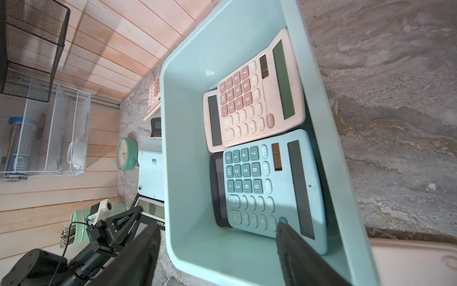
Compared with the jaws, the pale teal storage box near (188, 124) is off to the left.
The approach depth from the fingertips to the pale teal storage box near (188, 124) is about 20.5 centimetres.
